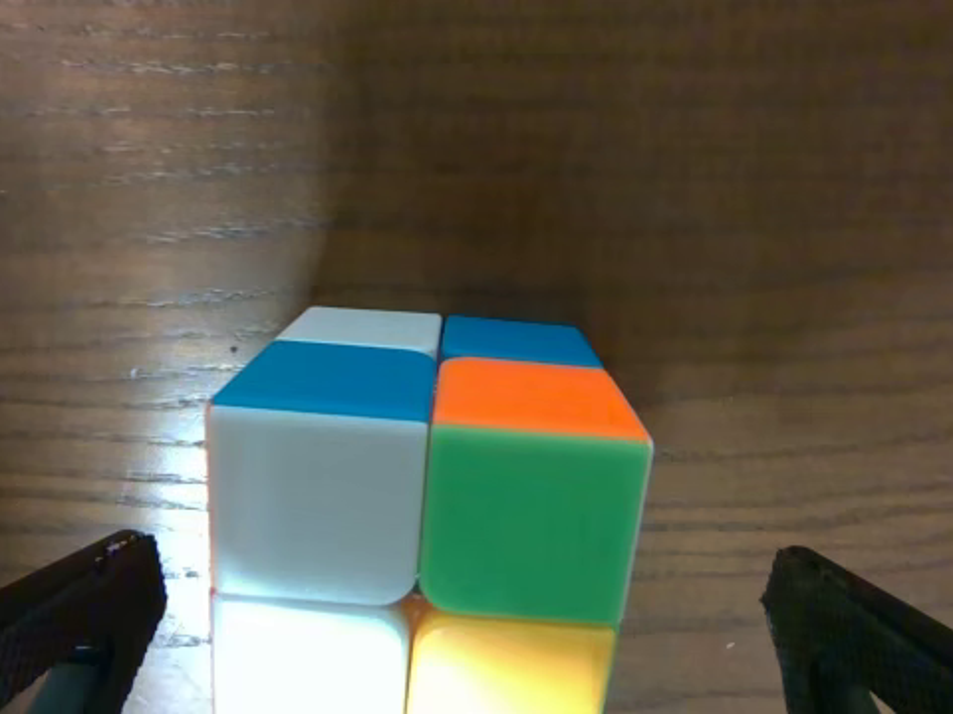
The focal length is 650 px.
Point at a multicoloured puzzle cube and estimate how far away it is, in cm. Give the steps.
Pixel: (417, 469)
Endpoints: (211, 510), (640, 510)
Apparent size = 640 - 211 = 429 px
Real size ≈ 4.9 cm
Depth = focal length · real size / apparent size = 650 · 4.9 / 429 = 7.4 cm
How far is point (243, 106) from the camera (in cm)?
10.9
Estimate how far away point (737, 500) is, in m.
0.13
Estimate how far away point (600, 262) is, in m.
0.12
